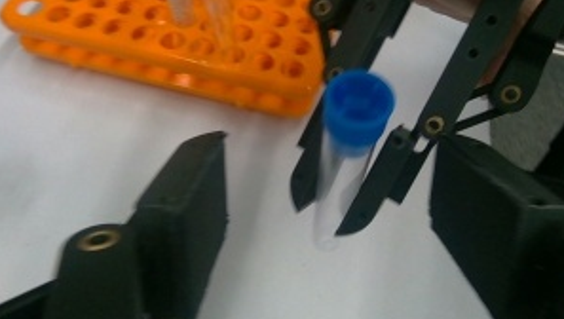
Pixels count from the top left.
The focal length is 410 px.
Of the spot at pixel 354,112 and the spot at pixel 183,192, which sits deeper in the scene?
The spot at pixel 354,112
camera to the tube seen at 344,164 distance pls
About 11.8 cm
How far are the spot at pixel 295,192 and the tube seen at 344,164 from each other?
About 3.3 cm
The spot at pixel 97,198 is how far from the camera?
About 28.8 cm
